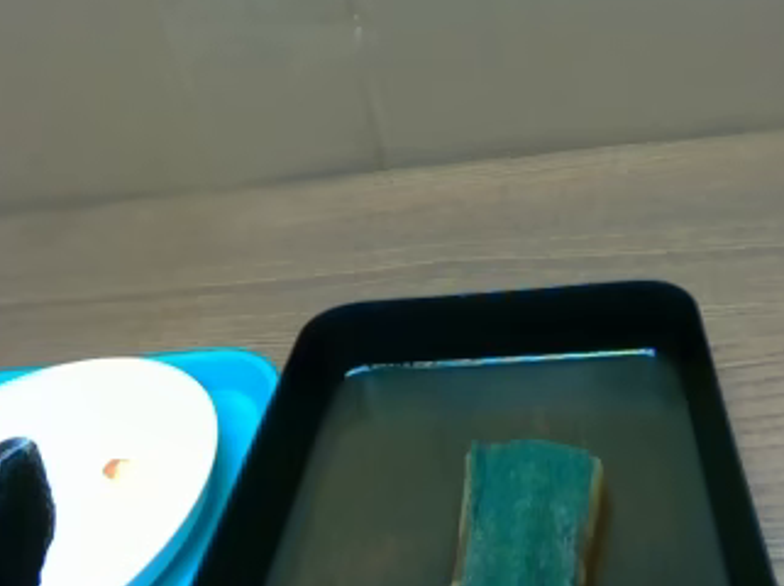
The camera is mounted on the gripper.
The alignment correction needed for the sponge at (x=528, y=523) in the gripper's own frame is 0.035 m to the right and 0.149 m down.
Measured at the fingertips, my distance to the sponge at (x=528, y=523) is 0.202 m.
